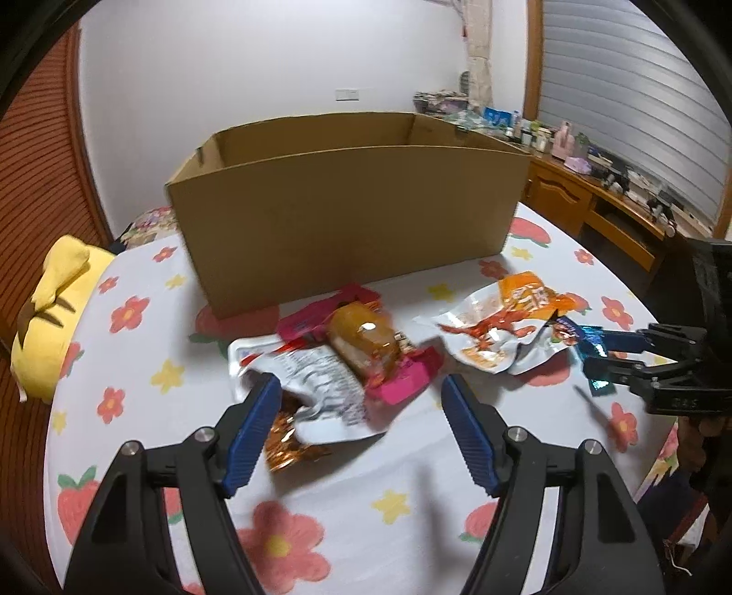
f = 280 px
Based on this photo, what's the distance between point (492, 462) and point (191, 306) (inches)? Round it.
10 inches

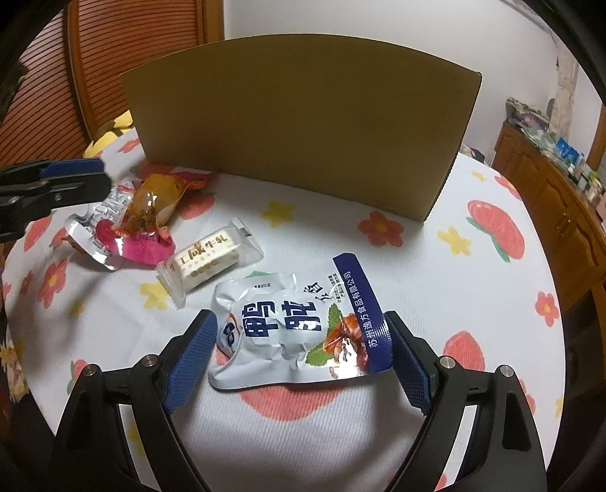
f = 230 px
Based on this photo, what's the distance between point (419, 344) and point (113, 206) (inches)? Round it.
9 inches

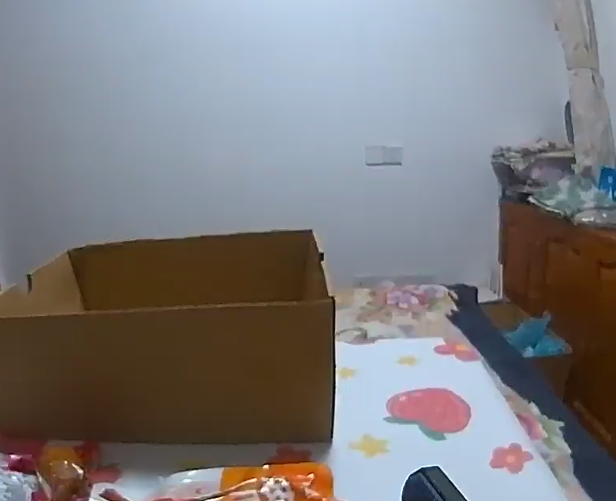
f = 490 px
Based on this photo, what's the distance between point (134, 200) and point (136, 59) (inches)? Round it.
26 inches

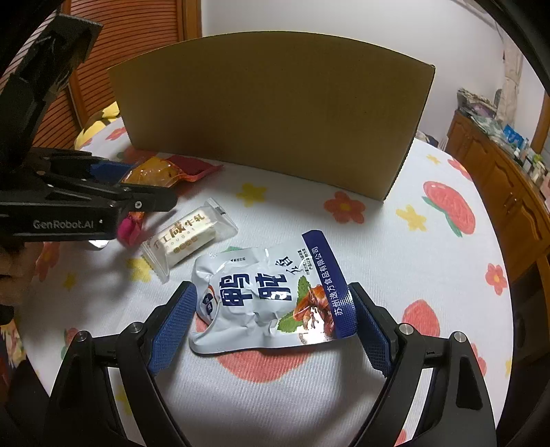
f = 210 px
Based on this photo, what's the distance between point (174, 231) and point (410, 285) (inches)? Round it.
6 inches

